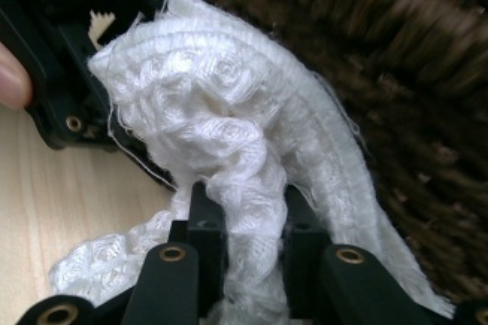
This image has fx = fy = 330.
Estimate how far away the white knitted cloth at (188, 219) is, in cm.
9.1
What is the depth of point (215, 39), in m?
0.084
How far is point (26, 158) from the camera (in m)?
0.172
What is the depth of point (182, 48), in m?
0.084
